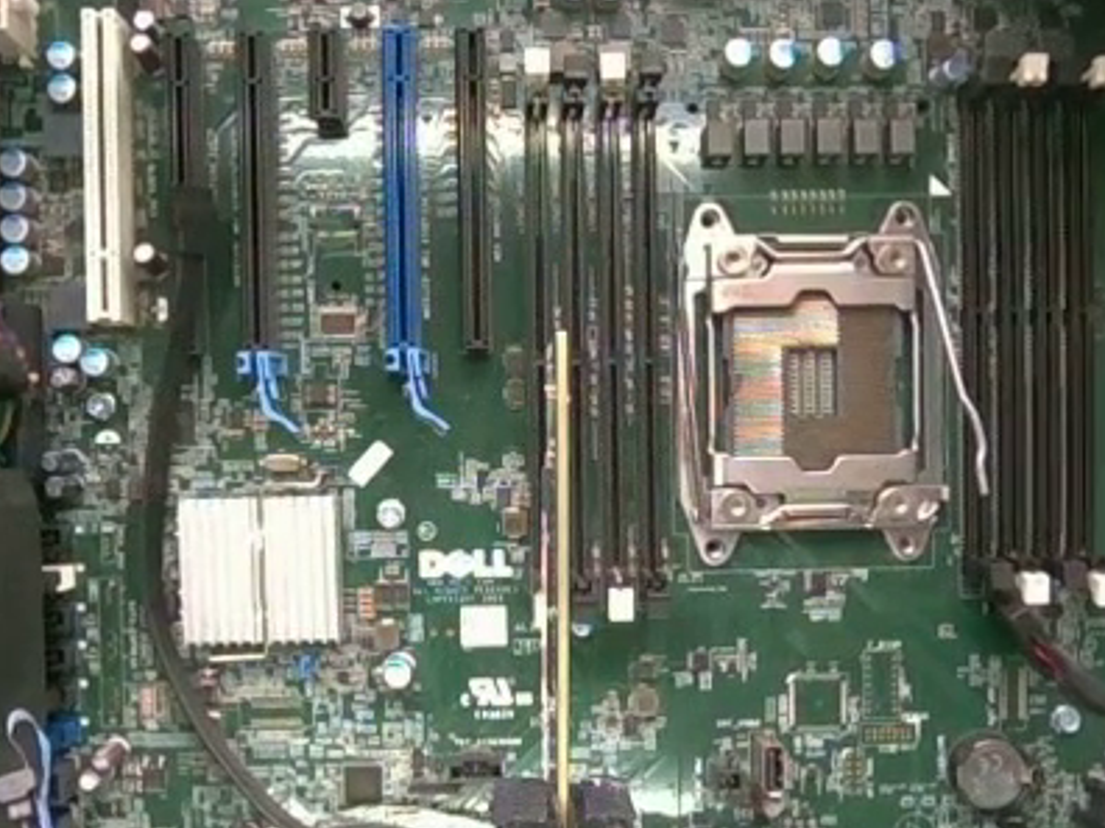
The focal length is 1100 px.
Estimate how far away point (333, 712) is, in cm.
31.9
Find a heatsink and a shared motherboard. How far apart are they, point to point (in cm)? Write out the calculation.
Heatsink: at (260, 556), depth ≈ 31.1 cm
Shared motherboard: at (657, 366), depth ≈ 31.6 cm
Difference in the image plane ≈ 12.5 cm
Depth difference = 31.6 − 31.1 = 0.5 cm
Distance = √(difference in the image plane² + depth difference²) = √(12.5² + 0.5²) = 12.5 cm
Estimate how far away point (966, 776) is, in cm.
31.7
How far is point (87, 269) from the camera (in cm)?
30.2
